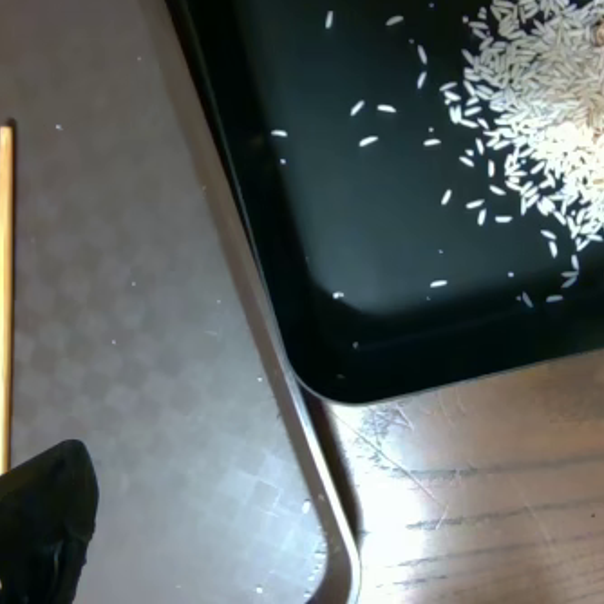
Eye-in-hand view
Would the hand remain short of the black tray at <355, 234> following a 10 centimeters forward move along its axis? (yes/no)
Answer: yes
